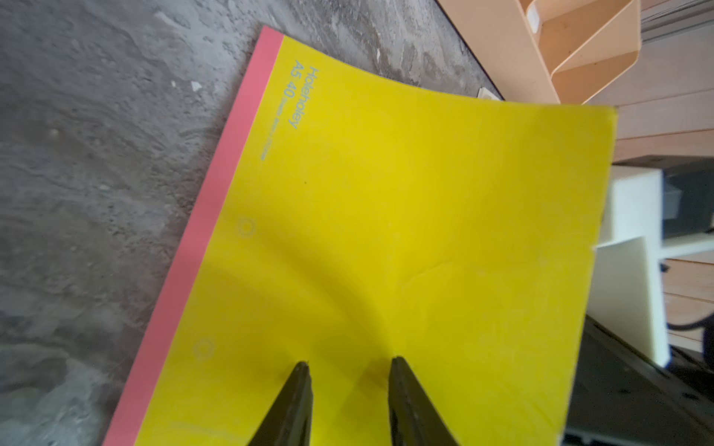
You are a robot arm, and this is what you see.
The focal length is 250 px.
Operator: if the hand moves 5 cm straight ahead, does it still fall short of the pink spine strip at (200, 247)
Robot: No.
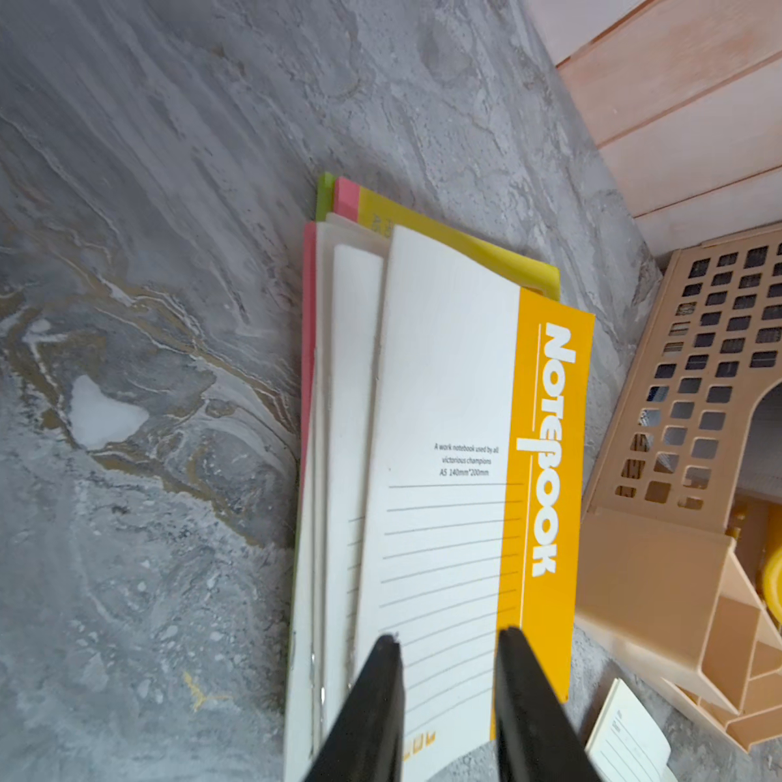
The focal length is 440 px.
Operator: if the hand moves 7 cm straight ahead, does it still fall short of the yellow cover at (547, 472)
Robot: Yes.
